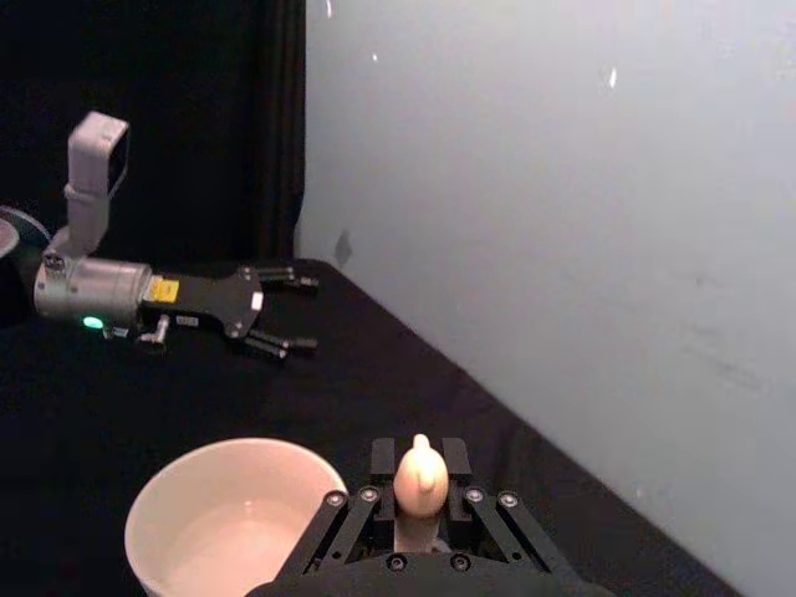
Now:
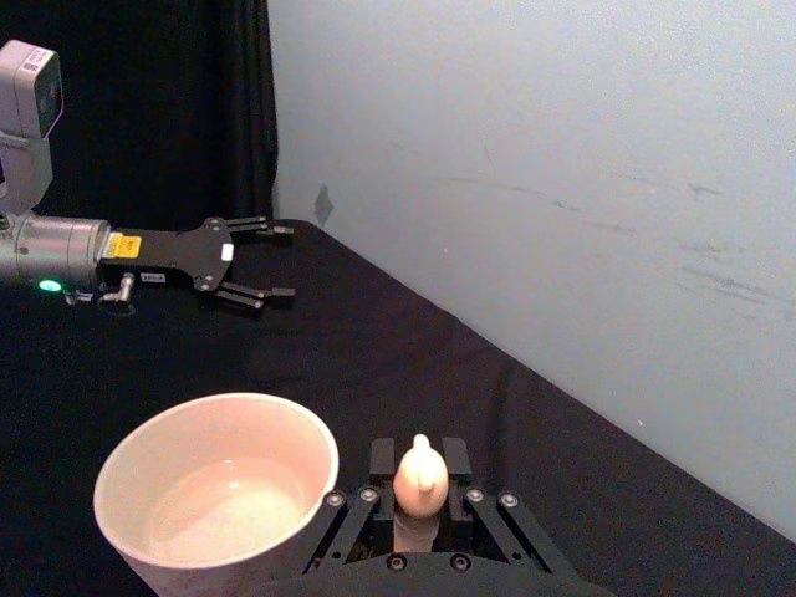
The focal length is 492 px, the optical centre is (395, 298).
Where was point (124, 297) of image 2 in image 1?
[160, 339]
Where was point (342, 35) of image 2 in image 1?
[374, 96]
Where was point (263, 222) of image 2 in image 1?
[290, 272]
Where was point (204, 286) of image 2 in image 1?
[234, 333]
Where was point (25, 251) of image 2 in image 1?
[75, 290]
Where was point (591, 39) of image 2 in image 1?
[606, 129]
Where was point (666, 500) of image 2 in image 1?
[660, 571]
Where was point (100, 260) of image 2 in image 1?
[141, 302]
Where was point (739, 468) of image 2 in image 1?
[733, 545]
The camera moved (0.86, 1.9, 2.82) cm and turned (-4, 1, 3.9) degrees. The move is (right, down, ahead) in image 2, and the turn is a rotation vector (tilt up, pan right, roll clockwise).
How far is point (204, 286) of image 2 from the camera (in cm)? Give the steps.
In image 1: (234, 333)
Lens distortion: small
Corrected for the turn = (234, 333) rotated by (4, -1, -3.9) degrees = (227, 310)
Disparity in y = 310 − 286 = 24 px
Pixels from centre = 310 − 298 = 12 px
Depth = (focal length × move down − pixels from centre × move ahead) ÷ disparity = (492 × 1.9 − 12 × 2.82) ÷ 24 = (934.8 − 33.84) ÷ 24 = 900.96 ÷ 24 = 37.5 cm
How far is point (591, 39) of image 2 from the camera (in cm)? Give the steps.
In image 1: (606, 129)
Lens distortion: small
Corrected for the turn = (606, 129) rotated by (4, -1, -3.9) degrees = (588, 77)
Disparity in y = 77 − 39 = 38 px
Pixels from centre = 77 − 298 = -221 px
Depth = (focal length × move down − pixels from centre × move ahead) ÷ disparity = (492 × 1.9 − (-221) × 2.82) ÷ 38 = (934.8 − (-623.22)) ÷ 38 = 1558.02 ÷ 38 = 41.0 cm
